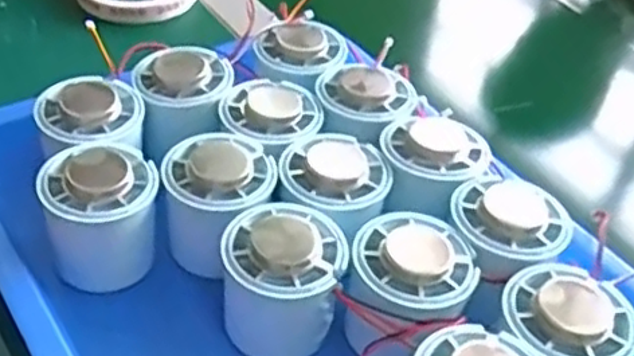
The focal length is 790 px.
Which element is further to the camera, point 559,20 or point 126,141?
point 559,20

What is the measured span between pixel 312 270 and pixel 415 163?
9.2 cm

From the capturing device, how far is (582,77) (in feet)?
4.058

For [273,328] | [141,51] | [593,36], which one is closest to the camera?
[273,328]

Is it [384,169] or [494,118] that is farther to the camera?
[494,118]

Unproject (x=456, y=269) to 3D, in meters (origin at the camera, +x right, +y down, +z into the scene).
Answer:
(0.060, 0.040, 0.347)

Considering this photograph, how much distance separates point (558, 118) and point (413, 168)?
95.5cm

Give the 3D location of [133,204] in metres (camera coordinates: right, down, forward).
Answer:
(-0.084, 0.012, 0.358)

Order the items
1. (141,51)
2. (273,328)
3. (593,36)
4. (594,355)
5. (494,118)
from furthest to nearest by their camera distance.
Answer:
1. (494,118)
2. (593,36)
3. (141,51)
4. (273,328)
5. (594,355)

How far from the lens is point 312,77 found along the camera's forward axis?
44.5 centimetres

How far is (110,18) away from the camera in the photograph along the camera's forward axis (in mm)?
566

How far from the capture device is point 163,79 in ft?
1.409

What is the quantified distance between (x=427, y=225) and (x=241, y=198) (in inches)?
3.44

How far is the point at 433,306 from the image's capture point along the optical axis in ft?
1.103

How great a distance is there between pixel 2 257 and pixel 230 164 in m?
0.126

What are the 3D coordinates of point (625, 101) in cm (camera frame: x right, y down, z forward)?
(49.8, -12.4, 130.4)

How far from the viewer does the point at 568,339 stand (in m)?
0.326

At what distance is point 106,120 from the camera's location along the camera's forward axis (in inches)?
15.54

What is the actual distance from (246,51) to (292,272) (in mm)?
177

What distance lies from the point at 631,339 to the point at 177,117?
24.0 centimetres

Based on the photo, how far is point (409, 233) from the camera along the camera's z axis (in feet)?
1.177

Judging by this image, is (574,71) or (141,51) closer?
(141,51)

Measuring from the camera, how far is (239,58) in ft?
1.522
